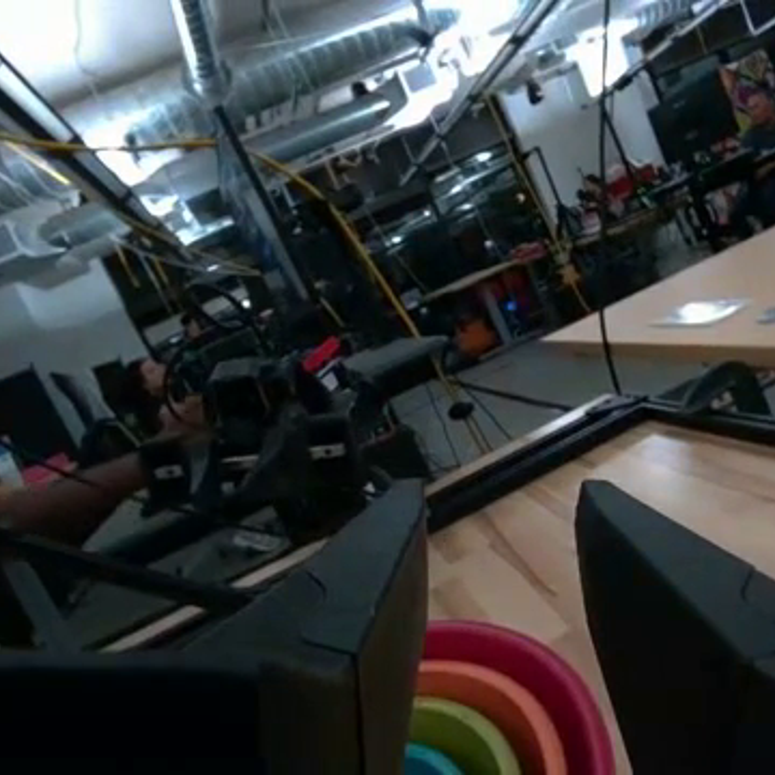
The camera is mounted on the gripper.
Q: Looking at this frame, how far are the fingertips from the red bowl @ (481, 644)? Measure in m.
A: 0.221 meters
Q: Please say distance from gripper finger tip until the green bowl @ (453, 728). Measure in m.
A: 0.229 meters
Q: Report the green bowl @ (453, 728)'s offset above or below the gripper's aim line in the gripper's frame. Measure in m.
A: down by 0.186 meters
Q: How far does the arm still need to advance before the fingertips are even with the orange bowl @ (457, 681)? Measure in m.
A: 0.149 meters
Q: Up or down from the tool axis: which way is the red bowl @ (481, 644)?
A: down
